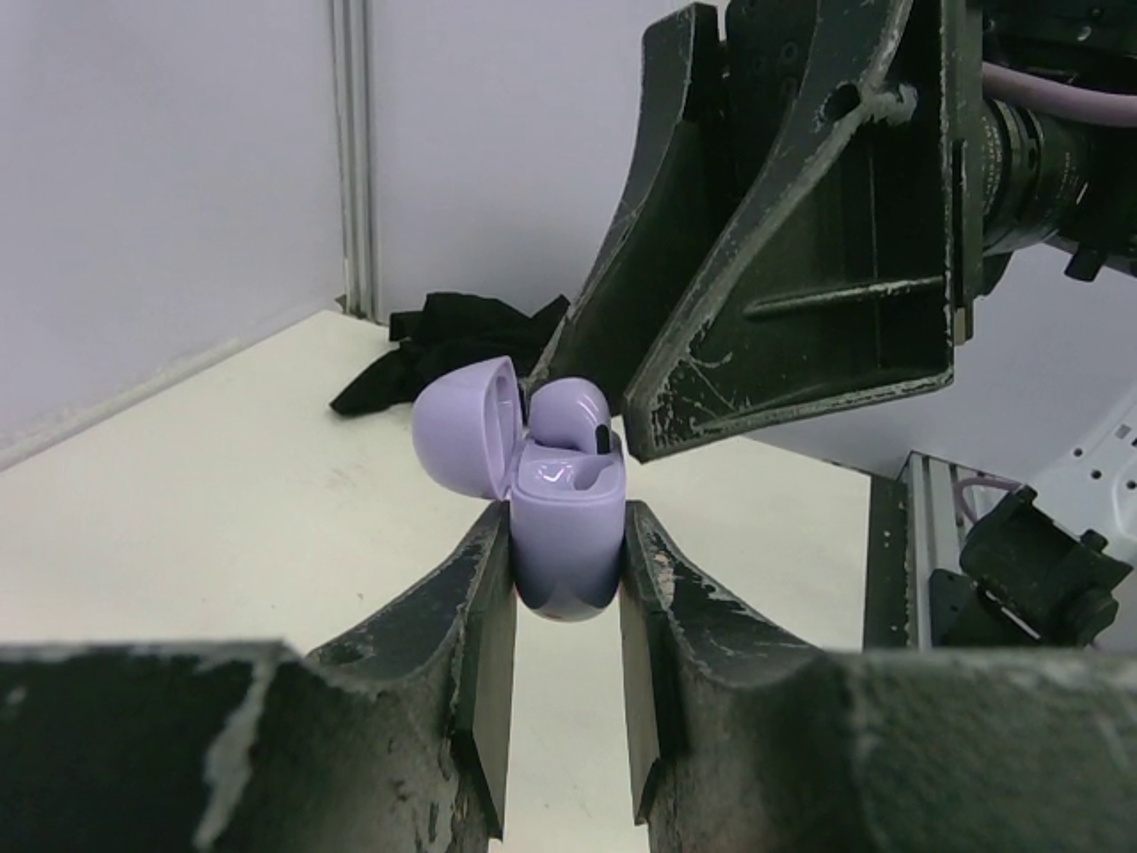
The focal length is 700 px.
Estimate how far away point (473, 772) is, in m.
0.076
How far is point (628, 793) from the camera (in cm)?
41.2
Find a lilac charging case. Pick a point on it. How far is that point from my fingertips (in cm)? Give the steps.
Where the fingertips would meet: at (568, 514), depth ~ 14.9 cm
Lilac charging case: at (562, 489), depth ~ 11.6 cm
Ahead = object depth - fingertip depth = 11.6 - 14.9 = -3.3 cm
Right of the fingertips ~ 0.0 cm
Down from the fingertips ~ -0.8 cm
Straight-line distance = sqrt(ahead**2 + right**2 + down**2) = sqrt((-3.3)**2 + 0.0**2 + (-0.8)**2) = 3.4 cm
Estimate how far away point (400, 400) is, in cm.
73.6
